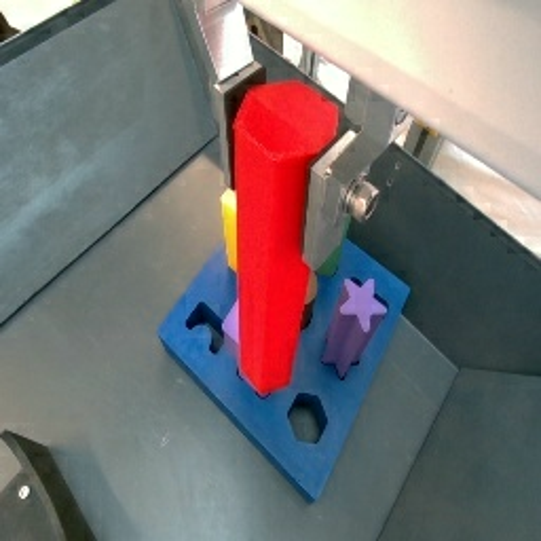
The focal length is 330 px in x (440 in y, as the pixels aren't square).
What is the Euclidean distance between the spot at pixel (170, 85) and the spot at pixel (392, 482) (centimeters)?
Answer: 54.2 centimeters
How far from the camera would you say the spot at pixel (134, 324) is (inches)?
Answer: 17.8 inches
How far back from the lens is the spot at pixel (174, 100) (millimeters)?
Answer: 550 millimeters
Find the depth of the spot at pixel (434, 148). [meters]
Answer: 0.419 meters
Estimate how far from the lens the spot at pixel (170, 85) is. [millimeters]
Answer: 545 millimeters
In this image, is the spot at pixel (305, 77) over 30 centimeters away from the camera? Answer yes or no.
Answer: Yes
